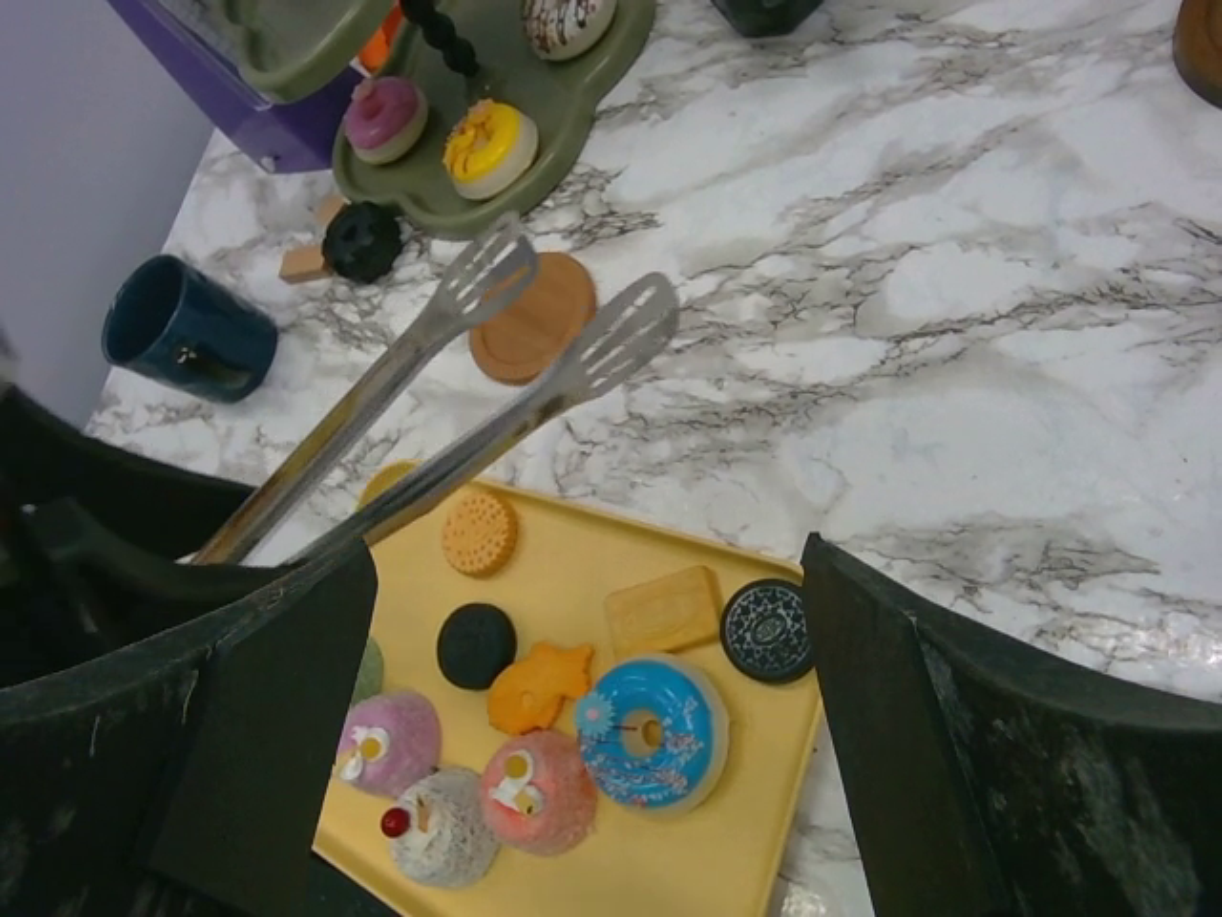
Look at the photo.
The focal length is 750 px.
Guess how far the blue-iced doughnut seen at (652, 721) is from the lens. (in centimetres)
Approximately 32.6 cm.
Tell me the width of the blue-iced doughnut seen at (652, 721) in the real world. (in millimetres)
I'd put it at 65 mm.
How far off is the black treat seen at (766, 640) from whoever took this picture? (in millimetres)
Somewhere near 328 mm.
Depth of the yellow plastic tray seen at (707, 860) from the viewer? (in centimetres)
The depth is 32.3 cm.
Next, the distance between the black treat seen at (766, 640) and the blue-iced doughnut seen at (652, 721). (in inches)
That's roughly 2.4 in.
